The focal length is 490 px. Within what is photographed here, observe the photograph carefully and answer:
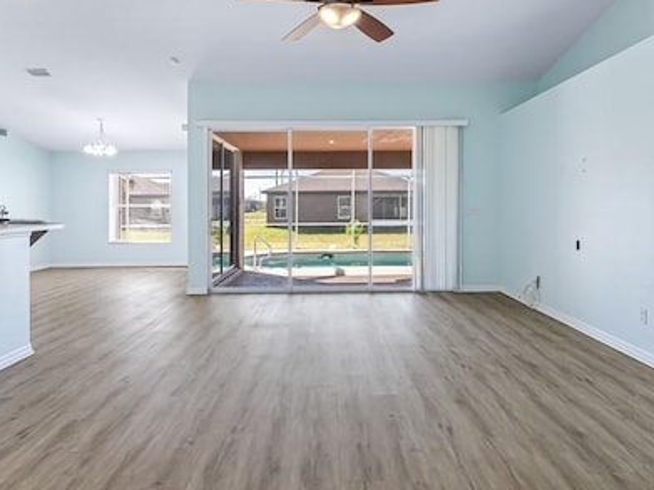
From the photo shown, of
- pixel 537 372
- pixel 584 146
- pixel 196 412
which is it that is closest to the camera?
pixel 196 412

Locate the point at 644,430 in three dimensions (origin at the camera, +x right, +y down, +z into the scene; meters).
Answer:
(1.74, 1.01, 2.69)

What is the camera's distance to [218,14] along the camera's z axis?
493 cm

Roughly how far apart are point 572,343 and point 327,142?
4.50 metres

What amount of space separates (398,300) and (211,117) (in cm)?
350

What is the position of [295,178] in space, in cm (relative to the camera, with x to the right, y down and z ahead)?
(-45, -99, 705)

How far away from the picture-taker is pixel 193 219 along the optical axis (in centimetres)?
669

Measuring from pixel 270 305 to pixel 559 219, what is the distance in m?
3.47

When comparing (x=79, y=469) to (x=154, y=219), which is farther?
(x=154, y=219)

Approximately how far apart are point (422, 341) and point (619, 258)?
1846 mm

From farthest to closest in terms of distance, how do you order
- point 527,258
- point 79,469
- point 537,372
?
point 527,258 → point 537,372 → point 79,469

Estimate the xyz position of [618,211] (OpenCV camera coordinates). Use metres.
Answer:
(2.54, -0.30, 4.12)

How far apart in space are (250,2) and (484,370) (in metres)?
4.05

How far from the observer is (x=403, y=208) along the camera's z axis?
713 centimetres

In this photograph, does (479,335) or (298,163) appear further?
(298,163)

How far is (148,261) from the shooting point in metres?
10.00

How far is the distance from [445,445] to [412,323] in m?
2.56

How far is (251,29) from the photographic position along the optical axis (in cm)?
522

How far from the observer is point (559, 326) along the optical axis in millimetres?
4860

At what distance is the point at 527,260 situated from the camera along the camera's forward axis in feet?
19.4

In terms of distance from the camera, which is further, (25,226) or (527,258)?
(527,258)

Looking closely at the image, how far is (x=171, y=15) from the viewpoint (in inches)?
195

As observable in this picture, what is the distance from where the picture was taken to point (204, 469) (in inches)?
94.1
